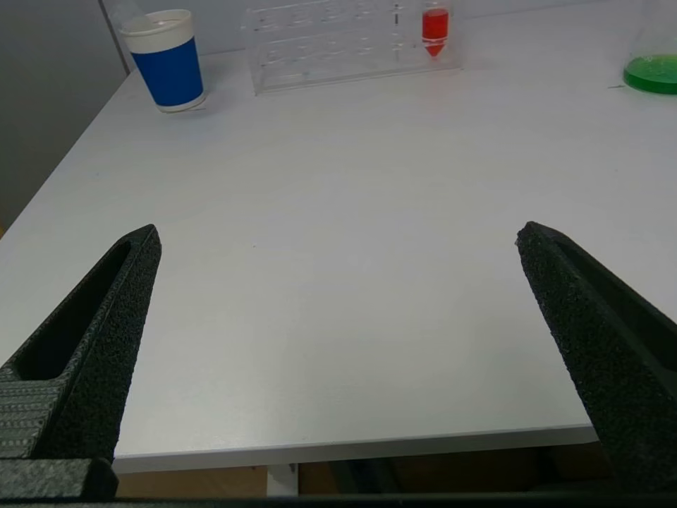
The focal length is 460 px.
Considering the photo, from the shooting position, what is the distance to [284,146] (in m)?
0.44

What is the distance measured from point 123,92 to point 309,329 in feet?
1.62

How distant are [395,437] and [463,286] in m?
0.11

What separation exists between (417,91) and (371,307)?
0.31 m

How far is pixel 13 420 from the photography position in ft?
0.21

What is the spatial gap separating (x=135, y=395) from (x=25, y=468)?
0.690 ft

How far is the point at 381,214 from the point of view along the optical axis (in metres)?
0.35

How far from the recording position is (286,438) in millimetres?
225

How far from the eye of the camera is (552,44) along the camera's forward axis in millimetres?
548

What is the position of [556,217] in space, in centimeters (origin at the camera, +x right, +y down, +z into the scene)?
(15.0, -2.5, 32.5)

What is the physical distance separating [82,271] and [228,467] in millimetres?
193

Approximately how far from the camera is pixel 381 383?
0.24 m

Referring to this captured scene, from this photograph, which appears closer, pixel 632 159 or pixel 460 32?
pixel 632 159

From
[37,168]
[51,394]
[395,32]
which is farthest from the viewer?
[37,168]

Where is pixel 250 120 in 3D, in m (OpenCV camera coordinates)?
(-0.096, -0.145, 0.486)

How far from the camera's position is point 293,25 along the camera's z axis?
0.61 m

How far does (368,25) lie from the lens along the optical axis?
58.9 centimetres

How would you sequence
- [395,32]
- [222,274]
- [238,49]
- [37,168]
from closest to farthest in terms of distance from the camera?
1. [222,274]
2. [395,32]
3. [238,49]
4. [37,168]

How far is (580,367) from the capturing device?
0.318 ft

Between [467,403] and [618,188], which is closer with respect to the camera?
[467,403]

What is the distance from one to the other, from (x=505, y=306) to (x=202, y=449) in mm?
184

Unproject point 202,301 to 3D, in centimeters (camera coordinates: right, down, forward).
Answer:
(-9.1, 3.2, 29.7)

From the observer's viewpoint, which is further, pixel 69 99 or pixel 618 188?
pixel 69 99
